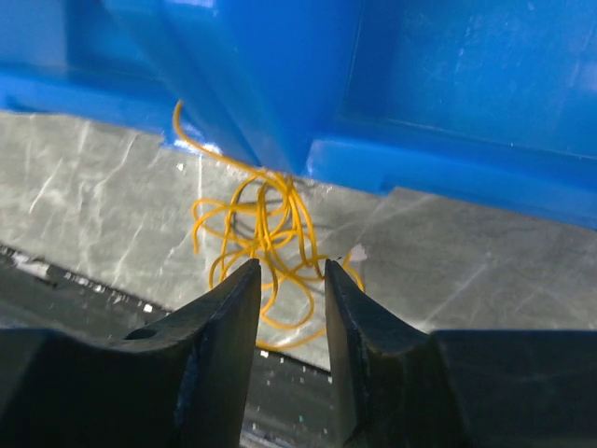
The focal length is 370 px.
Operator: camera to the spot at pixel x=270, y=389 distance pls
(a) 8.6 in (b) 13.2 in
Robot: a
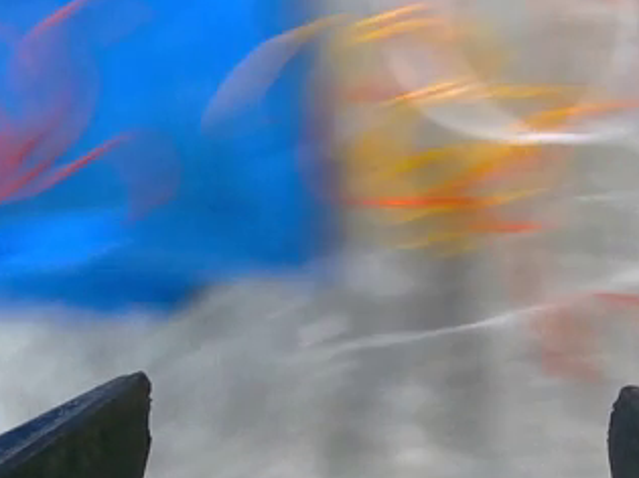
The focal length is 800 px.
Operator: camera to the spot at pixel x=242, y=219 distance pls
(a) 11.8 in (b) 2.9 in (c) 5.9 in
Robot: a
